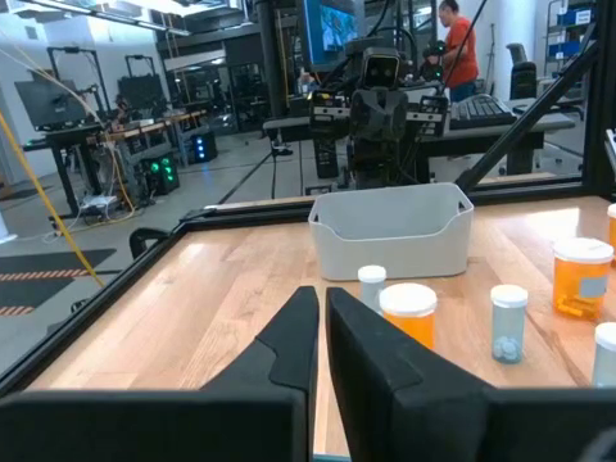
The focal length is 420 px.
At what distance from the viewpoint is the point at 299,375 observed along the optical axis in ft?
0.20

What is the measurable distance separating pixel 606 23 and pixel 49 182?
5795 mm

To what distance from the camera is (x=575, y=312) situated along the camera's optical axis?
1.302 ft

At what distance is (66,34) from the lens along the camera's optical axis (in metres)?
5.01

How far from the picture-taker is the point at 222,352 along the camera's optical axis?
0.41m

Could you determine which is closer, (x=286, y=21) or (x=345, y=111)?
(x=345, y=111)

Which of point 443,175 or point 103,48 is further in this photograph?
point 103,48

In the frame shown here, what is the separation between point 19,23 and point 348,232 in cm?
612.7

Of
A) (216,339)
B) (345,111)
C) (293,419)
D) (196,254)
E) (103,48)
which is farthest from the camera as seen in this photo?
(103,48)

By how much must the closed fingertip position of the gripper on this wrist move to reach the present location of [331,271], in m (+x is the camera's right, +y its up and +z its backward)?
(0.025, -0.030, -0.412)

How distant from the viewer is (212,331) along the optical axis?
0.45m

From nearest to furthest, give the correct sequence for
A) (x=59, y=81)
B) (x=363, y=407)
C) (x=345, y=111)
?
(x=363, y=407), (x=345, y=111), (x=59, y=81)

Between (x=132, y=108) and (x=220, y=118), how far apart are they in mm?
1091

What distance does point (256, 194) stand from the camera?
13.184 ft

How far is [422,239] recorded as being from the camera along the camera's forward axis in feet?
1.60

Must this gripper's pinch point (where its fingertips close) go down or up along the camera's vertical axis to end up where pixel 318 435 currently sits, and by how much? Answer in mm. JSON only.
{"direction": "down", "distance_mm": 129}

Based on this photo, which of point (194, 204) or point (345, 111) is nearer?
point (345, 111)

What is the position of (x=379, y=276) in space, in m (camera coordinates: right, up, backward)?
(0.067, -0.044, -0.401)

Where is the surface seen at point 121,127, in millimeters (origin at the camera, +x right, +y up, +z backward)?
(-2081, 1149, -4502)

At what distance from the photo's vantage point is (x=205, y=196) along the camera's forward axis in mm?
4569

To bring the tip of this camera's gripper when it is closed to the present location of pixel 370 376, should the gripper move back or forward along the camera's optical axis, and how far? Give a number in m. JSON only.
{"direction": "back", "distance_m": 0.041}

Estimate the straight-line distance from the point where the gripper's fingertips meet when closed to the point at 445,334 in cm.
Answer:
32.6

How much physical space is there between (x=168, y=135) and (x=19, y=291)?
9.996 ft

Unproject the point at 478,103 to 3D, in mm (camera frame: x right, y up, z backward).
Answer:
(524, 395, -1317)

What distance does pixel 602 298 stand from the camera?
39.3 cm

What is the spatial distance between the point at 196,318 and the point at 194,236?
1.020 ft

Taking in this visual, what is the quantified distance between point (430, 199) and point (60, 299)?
8.966ft
